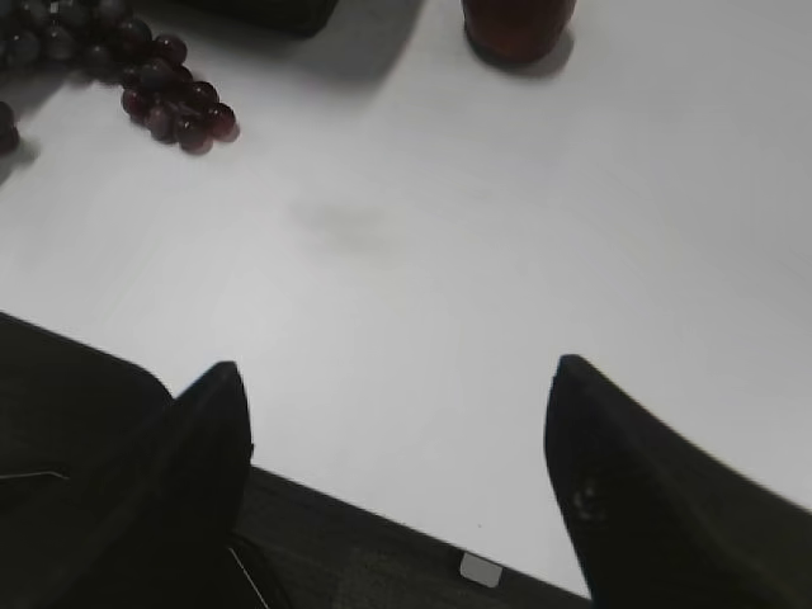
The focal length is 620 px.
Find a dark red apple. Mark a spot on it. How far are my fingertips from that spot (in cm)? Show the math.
Where the fingertips would meet: pixel (402, 411), depth ≈ 12.1 cm
Dark red apple: pixel (514, 28), depth ≈ 33.5 cm
Ahead = object depth - fingertip depth = 33.5 - 12.1 = 21.4 cm
Right of the fingertips ≈ 5.8 cm
Down from the fingertips ≈ -16.1 cm
Total distance = √(ahead² + right² + down²) = √(21.4² + 5.8² + (-16.1)²) = 27.4 cm
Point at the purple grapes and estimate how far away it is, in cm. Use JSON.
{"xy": [165, 95], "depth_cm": 32.9}
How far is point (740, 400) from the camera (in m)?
0.282
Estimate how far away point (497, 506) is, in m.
0.262
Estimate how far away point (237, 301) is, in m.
0.299
